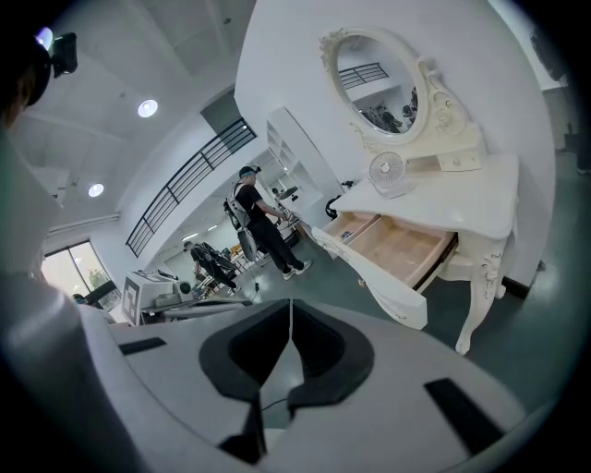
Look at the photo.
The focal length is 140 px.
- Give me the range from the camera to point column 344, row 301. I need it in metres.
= 1.2
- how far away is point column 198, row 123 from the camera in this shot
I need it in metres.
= 3.3
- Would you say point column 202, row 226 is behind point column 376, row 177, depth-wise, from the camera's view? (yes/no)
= Yes.
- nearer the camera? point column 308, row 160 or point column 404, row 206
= point column 404, row 206
